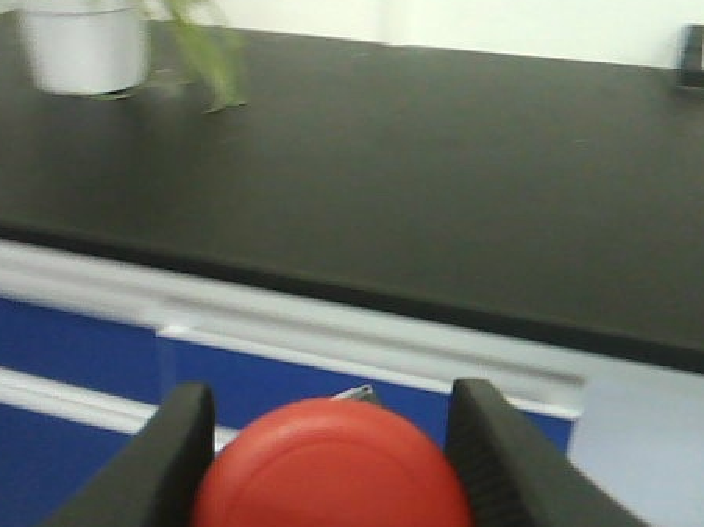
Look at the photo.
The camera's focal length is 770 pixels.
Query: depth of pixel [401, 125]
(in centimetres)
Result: roughly 95.9 centimeters
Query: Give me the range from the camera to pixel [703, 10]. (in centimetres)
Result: roughly 114.6 centimeters
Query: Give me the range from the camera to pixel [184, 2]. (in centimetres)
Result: roughly 102.3 centimeters
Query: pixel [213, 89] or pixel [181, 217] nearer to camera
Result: pixel [181, 217]
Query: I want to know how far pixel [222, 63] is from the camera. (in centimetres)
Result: roughly 103.3 centimeters
